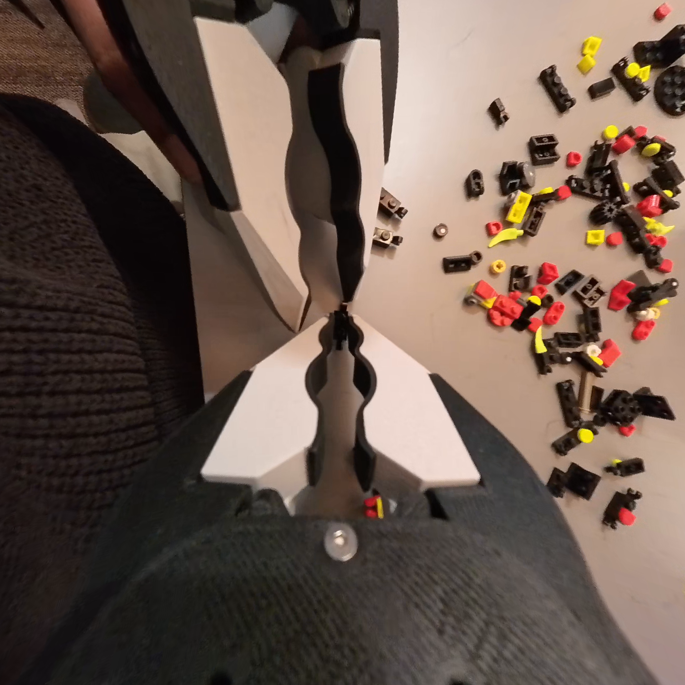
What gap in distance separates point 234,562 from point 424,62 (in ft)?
0.84

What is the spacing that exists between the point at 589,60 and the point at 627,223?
107 mm

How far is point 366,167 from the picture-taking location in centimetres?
11.9

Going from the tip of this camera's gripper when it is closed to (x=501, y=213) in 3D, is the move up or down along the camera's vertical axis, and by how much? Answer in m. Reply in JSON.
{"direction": "up", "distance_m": 0.066}

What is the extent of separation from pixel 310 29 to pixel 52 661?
0.553ft

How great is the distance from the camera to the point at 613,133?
187mm

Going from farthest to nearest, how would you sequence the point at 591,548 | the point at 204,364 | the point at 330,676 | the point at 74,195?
the point at 591,548, the point at 204,364, the point at 74,195, the point at 330,676

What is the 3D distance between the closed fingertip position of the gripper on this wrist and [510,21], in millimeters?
222

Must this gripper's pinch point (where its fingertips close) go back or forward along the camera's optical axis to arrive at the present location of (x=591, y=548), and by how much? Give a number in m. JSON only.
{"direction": "forward", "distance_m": 0.025}

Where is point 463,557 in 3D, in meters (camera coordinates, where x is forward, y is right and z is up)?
(0.048, 0.020, -0.036)

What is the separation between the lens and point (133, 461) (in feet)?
0.33

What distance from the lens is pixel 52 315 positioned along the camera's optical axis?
0.274 ft

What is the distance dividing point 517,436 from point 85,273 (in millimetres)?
226

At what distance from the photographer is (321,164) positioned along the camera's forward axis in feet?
0.42

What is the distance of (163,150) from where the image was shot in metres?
0.10

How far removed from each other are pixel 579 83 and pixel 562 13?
0.05 m

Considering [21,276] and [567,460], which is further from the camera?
[567,460]

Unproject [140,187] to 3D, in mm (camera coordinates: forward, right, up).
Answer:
(171, -120, 92)

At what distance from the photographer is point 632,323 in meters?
0.19

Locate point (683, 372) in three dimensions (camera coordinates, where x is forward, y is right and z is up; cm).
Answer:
(19.0, 22.5, -2.0)

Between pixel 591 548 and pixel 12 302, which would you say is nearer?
pixel 12 302

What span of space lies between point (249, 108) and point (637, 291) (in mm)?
244

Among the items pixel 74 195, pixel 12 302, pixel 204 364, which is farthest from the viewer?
pixel 204 364

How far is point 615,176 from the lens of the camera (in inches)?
7.11

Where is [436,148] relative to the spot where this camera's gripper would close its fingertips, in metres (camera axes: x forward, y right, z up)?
(0.024, 0.058, 0.105)

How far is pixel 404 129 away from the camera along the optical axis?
174 millimetres

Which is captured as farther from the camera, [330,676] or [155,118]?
[155,118]
